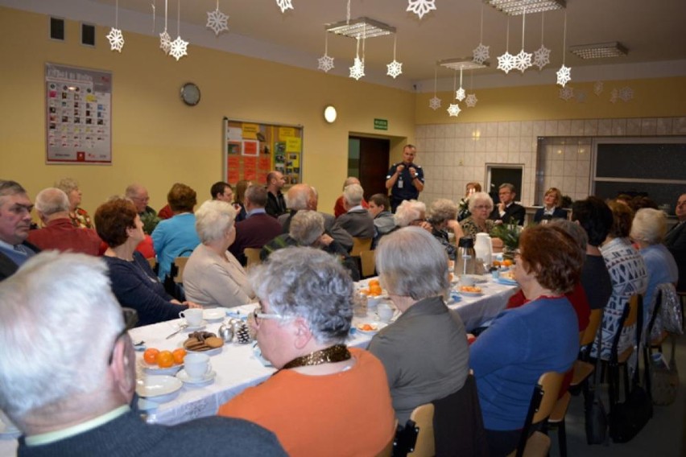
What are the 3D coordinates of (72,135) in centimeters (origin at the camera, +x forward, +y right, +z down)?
(584, -291, -100)

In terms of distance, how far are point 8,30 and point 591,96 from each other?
798cm

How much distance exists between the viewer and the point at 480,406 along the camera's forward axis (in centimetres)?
203

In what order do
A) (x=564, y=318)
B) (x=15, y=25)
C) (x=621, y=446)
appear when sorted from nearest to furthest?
(x=564, y=318) < (x=621, y=446) < (x=15, y=25)

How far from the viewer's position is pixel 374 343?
1.84m

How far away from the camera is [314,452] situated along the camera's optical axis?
1240 millimetres

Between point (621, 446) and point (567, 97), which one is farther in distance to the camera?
point (567, 97)

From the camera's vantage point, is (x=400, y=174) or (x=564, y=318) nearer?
(x=564, y=318)

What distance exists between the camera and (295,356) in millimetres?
1427

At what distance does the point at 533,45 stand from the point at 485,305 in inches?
206

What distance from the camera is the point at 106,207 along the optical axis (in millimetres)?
2959

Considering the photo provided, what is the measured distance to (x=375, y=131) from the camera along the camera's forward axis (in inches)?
384

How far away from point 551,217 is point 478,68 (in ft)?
10.8

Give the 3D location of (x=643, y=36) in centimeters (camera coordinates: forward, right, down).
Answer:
(678, 376, -240)

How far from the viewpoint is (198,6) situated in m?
6.01

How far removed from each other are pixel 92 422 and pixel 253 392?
484 mm

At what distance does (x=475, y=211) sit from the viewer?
18.1 ft

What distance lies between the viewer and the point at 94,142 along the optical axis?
601 centimetres

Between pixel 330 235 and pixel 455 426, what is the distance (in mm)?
3190

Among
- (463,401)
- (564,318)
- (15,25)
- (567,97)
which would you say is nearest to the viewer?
(463,401)

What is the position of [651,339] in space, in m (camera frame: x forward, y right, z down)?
(3.87, 2.20, 0.80)

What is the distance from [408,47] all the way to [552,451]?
19.6 ft

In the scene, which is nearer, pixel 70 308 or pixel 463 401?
pixel 70 308
